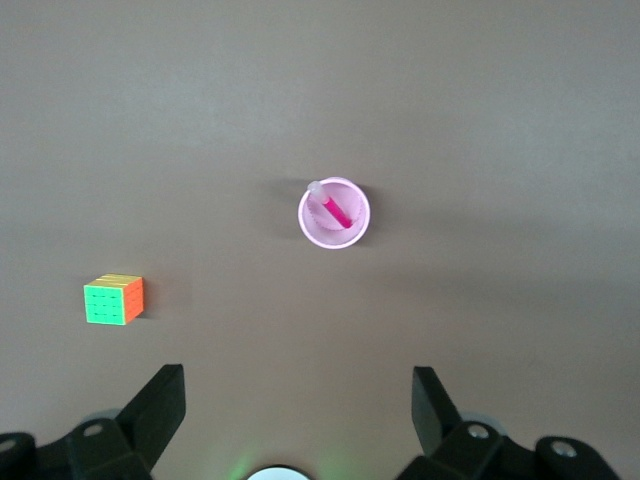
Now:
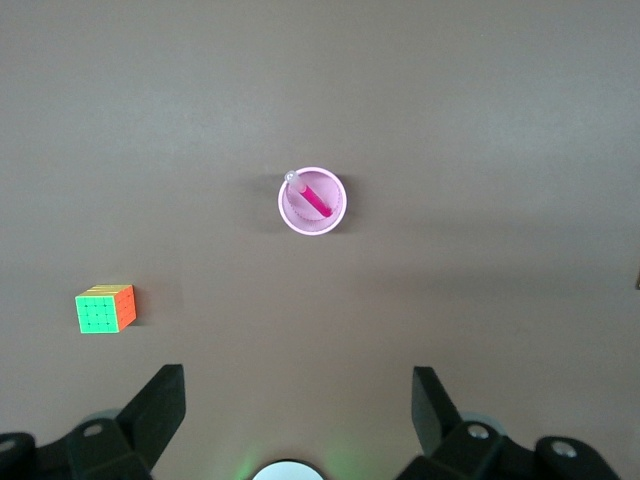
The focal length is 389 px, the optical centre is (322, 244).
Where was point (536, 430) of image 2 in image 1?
hidden
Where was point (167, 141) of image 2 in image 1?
[189, 135]
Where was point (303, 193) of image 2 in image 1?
[325, 204]
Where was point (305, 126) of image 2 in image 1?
[333, 132]
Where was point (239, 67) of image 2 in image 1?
[270, 64]
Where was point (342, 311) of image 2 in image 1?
[353, 325]
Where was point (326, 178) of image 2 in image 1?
[350, 190]
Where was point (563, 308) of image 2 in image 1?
[583, 344]
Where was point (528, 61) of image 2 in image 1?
[576, 83]
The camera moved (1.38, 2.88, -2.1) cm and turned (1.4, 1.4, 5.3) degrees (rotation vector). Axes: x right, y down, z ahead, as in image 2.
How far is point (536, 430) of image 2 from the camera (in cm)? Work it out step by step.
In image 1: hidden, so can't triangulate
Depth ≈ 68.6 cm
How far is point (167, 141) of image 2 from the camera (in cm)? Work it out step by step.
In image 1: (189, 135)
Lens distortion: small
Corrected for the turn = (189, 135) rotated by (-1.4, -1.4, -5.3) degrees = (170, 157)
Shift in y = 157 - 141 = 16 px
Pixels from centre = 157 - 244 = -87 px
Depth = (focal length · move down - pixels from centre · move ahead) / shift = (389 · 2.88 - (-87) · (-2.1)) / 16 = (1120.32 - 182.7) / 16 = 937.62 / 16 = 58.6 cm
